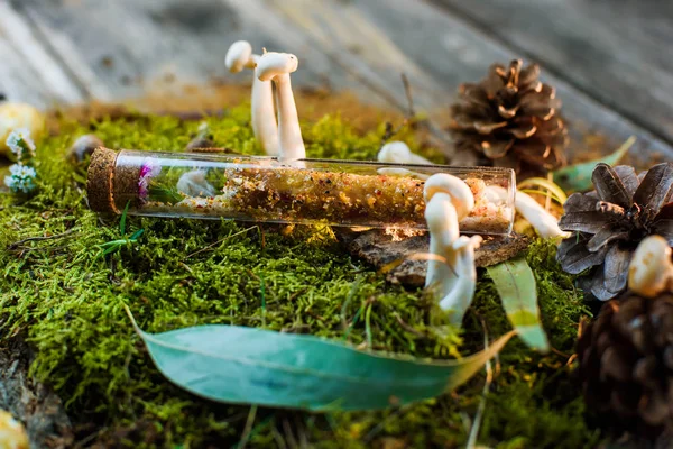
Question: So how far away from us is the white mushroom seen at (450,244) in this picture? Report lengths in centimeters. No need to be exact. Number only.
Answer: 30

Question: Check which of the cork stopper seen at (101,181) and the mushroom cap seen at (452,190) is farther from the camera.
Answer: cork stopper

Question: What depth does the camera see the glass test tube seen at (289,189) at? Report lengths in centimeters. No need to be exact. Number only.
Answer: 34

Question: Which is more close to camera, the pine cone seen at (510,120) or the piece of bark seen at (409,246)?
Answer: piece of bark

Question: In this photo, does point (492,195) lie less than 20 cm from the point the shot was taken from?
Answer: no

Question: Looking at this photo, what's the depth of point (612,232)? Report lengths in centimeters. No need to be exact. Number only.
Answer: 32

